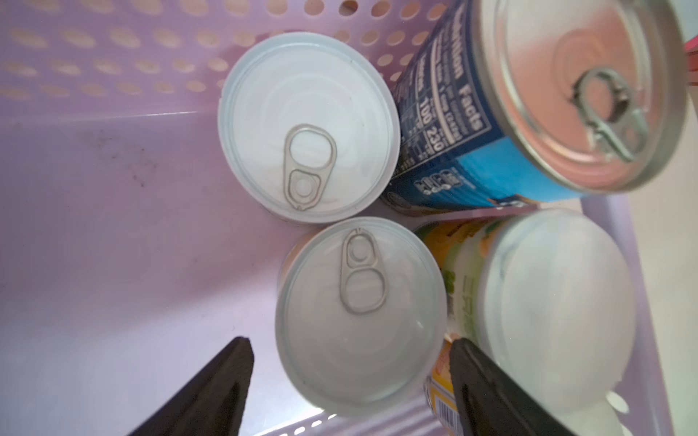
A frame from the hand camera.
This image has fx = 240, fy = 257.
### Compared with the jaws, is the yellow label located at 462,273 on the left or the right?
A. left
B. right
B

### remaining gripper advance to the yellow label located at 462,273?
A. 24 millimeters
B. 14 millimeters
A

